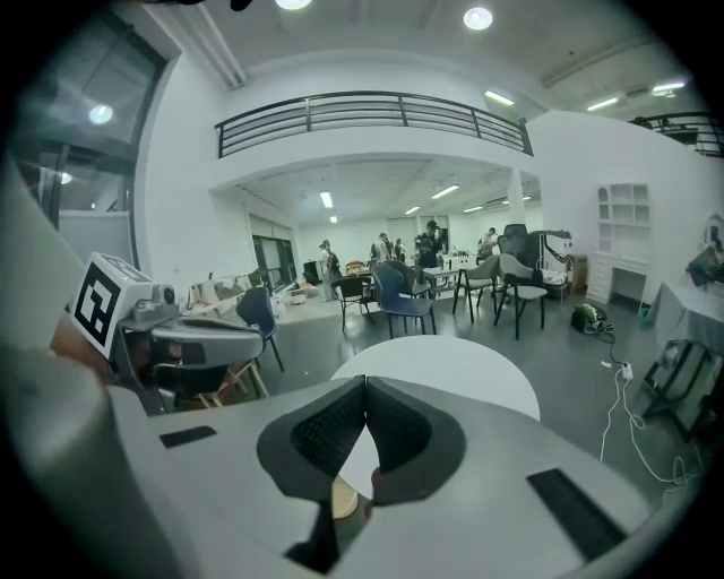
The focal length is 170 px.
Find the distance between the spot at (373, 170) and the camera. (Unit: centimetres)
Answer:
315.8 centimetres.
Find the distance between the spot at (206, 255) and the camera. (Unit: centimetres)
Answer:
200.0 centimetres.
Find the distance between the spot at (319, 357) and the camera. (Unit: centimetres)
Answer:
173.6 centimetres.
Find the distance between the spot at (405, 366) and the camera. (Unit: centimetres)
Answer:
47.3 centimetres.
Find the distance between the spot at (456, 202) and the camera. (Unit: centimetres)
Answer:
500.2 centimetres.
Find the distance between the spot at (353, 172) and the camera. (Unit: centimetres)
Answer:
315.8 centimetres.
